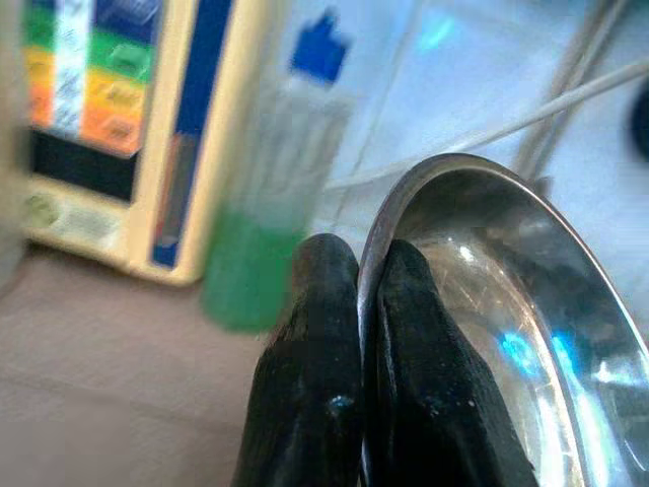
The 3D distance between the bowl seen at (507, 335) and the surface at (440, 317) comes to 14 cm.
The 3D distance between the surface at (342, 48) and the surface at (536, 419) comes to 21 cm.
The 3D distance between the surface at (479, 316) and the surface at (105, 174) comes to 22 cm.
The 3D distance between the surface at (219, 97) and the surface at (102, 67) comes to 6 cm.
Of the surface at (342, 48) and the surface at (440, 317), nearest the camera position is the surface at (440, 317).
